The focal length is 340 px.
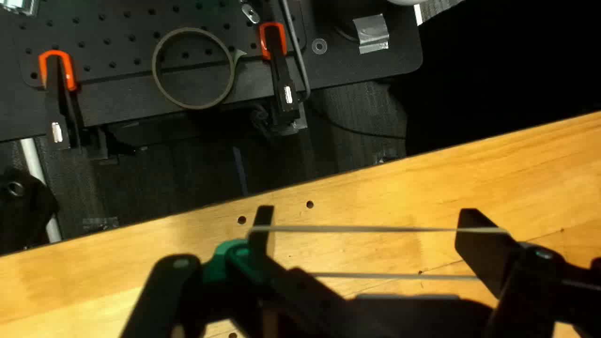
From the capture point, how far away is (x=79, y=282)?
0.359 m

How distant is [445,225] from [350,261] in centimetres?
12.8

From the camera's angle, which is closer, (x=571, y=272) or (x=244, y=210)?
(x=571, y=272)

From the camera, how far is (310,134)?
1.171m

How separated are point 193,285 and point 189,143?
3.473 ft

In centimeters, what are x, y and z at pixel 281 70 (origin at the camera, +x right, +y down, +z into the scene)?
(-2.7, -13.2, 45.4)

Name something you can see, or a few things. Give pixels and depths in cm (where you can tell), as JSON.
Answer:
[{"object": "tape roll", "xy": [194, 106]}, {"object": "black cart", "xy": [113, 28], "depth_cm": 42.7}, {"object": "elastic", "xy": [357, 228]}]

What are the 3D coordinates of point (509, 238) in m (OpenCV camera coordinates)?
(0.077, 0.025, 0.129)

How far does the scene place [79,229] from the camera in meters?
1.053

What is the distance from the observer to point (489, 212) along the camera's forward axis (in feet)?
1.431

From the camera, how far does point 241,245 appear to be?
0.386 feet

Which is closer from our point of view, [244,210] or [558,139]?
[244,210]

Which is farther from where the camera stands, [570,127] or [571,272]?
[570,127]

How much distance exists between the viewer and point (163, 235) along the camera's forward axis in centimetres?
37.1

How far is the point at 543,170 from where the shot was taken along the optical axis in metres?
0.447

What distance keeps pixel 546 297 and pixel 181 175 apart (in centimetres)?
110.6

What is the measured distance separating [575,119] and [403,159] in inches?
9.59

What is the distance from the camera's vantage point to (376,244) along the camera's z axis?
0.412 m
